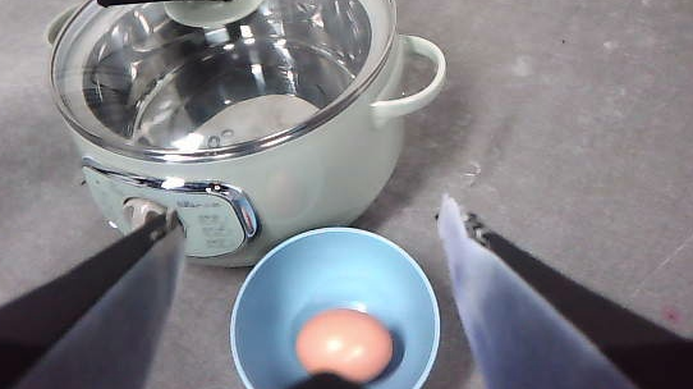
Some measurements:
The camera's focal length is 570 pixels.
Q1. Is the gripper going to be short of the plate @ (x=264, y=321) even after moving 40 cm in the direction it points? Yes or no?
A1. No

Q2. If the gripper moves 40 cm in the direction it points, is it still short of the smooth brownish egg, or not? Yes or no?
A2. No

Q3. Is the smooth brownish egg left or right of the gripper, and by how much (centimetres)?
A3. Something like 1.7 cm to the right.

Q4. Vertical offset of the smooth brownish egg w.r.t. gripper axis, end-effector frame. Use centimetres.
A4. Around 17.8 cm down, I think.

